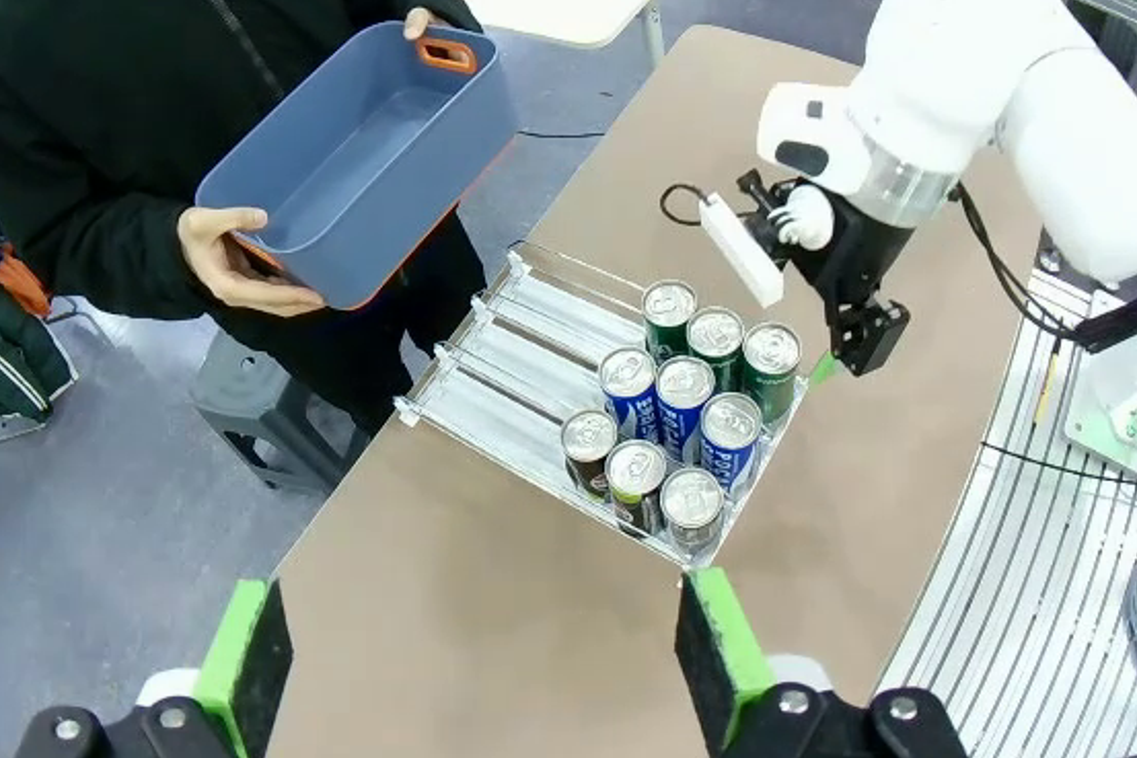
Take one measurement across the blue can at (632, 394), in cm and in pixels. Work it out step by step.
Physical size ≈ 4.3 cm
Edges: (606, 396), (655, 394)
Size in the image = √((655 − 606)² + (396 − 394)²) = 49 px
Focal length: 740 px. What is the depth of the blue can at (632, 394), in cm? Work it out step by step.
Depth = focal length × physical size ÷ size in the image = 740 × 4.3 ÷ 49 = 64.9 cm
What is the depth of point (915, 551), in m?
0.616
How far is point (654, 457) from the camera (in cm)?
61.3
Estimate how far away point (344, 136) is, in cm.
73.5
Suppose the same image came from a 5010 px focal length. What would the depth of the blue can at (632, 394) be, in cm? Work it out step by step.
Depth = focal length × physical size ÷ size in the image = 5010 × 4.3 ÷ 49 = 439.7 cm
